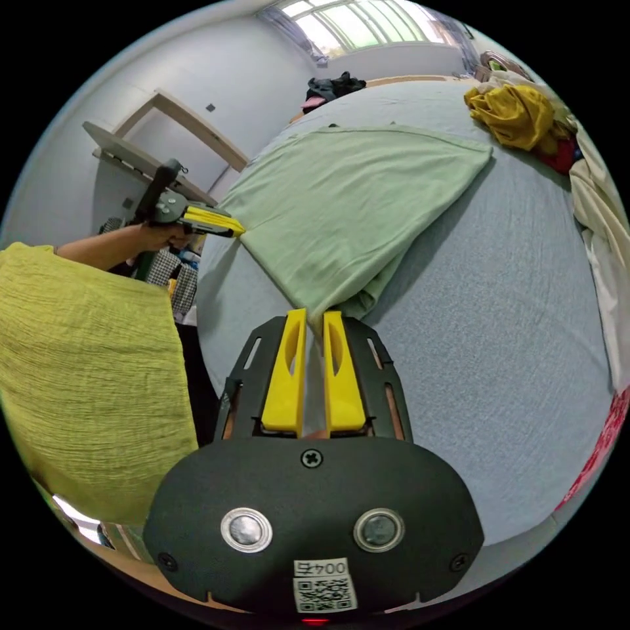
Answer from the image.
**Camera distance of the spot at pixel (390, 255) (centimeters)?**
Roughly 17.0 centimeters.

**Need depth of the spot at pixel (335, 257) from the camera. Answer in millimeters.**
Roughly 213 millimeters.

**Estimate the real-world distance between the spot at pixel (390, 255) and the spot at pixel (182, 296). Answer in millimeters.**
Roughly 1520 millimeters.

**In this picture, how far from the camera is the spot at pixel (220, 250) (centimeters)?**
Roughly 42.3 centimeters.

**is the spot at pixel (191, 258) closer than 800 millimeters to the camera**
No.

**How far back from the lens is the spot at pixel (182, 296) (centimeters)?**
Roughly 119.7 centimeters.

